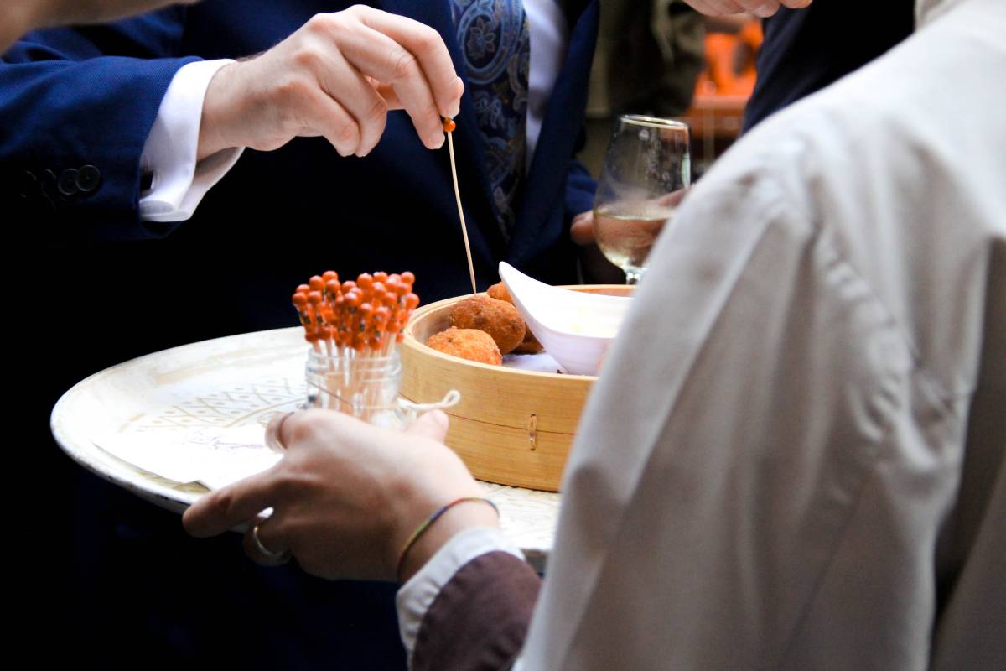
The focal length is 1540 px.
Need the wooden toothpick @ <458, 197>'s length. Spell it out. one hundred seventeen millimetres
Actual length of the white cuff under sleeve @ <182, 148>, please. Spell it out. one hundred nine millimetres
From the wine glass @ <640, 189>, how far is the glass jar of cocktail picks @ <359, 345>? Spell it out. three hundred forty-seven millimetres
